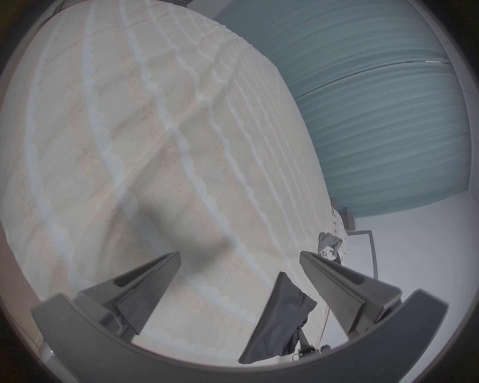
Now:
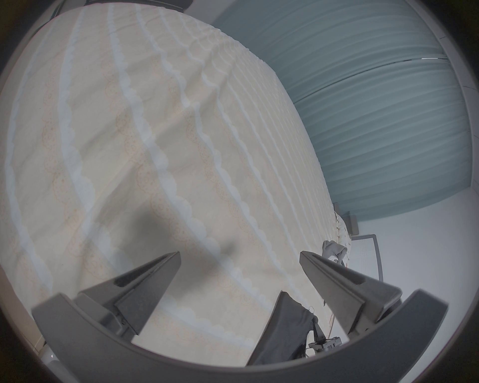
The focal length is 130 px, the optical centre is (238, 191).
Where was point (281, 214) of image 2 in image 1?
[280, 200]
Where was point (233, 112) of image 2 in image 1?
[239, 106]
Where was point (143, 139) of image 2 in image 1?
[166, 126]
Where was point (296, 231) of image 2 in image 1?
[294, 218]
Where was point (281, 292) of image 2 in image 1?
[280, 273]
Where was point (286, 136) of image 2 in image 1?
[286, 130]
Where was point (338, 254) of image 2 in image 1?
[333, 245]
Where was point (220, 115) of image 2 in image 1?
[228, 109]
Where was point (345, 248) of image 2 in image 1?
[340, 240]
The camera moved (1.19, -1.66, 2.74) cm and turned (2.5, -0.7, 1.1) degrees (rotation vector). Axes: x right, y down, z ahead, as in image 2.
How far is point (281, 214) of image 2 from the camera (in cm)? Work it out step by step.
Match in image 1: (280, 200)
Lens distortion: small
Without the rotation = (280, 200) rotated by (-2.5, 0.7, -1.1) degrees = (282, 205)
Disparity in y = 205 − 214 = -9 px, too small to triangulate
Depth ≈ 27.7 cm
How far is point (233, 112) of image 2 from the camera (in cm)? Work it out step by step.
Match in image 1: (239, 106)
Lens distortion: too large to triangulate
Depth ≈ 23.3 cm
